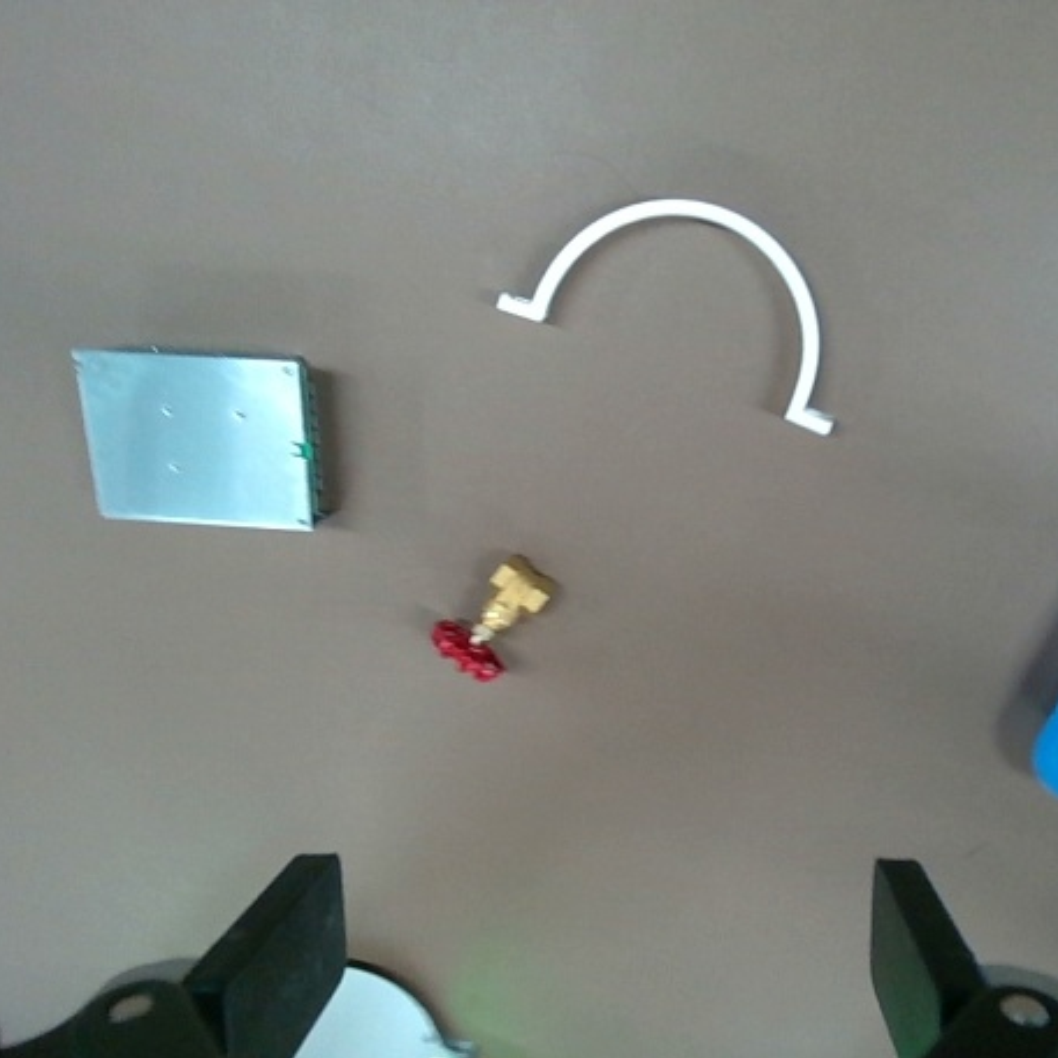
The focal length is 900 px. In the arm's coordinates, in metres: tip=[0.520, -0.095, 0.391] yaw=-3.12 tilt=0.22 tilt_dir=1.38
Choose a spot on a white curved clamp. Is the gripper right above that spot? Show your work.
White curved clamp: pixel (648, 209)
Where the gripper would land: (675, 473)
Error right in the picture ≈ -0.012 m
Error up in the picture ≈ 0.149 m
Picture right, in the arm's axes = (cos(yaw), sin(yaw)) = (cos(-3.12), sin(-3.12)) = (-1.000, -0.022)
Picture up, in the arm's axes = (-sin(yaw), cos(yaw)) = (0.022, -1.000)
Move = error right × picture right + error up × picture up = -0.012 × (-1.000, -0.022) + 0.149 × (0.022, -1.000) = (0.015, -0.149) m
Target = tip + move = (0.520, -0.095) + (0.015, -0.149) = (0.535, -0.244) m
Length of the move = √(0.015² + (-0.149)²) = 0.150 m
Lined up (within 0.02 m)? 0.150 ≥ 0.02, so no
